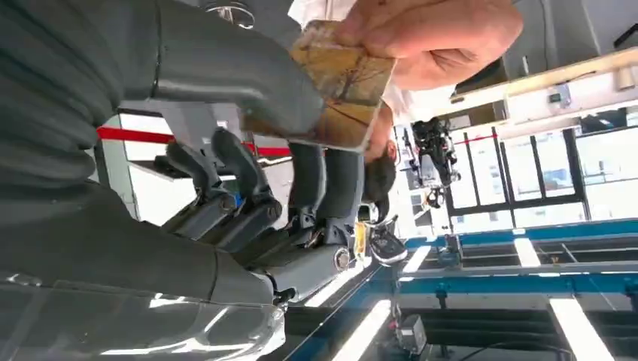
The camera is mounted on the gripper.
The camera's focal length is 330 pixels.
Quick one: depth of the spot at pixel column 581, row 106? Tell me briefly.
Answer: The distance between the lens and the spot at pixel column 581, row 106 is 2332 millimeters.
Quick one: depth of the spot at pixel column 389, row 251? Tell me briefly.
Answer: The distance between the lens and the spot at pixel column 389, row 251 is 2079 millimeters.
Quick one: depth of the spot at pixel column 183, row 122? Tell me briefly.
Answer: The distance between the lens and the spot at pixel column 183, row 122 is 1415 millimeters.
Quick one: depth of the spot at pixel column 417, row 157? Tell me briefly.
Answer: The distance between the lens and the spot at pixel column 417, row 157 is 4508 millimeters.
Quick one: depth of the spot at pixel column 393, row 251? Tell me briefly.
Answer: The distance between the lens and the spot at pixel column 393, row 251 is 2073 millimeters.
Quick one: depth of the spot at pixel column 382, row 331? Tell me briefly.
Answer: The distance between the lens and the spot at pixel column 382, row 331 is 3212 millimeters.
